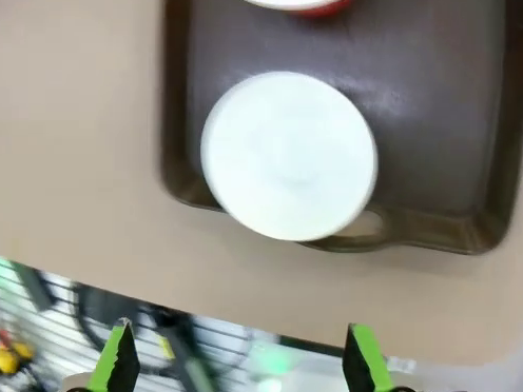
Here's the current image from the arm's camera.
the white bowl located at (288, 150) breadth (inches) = 4.7
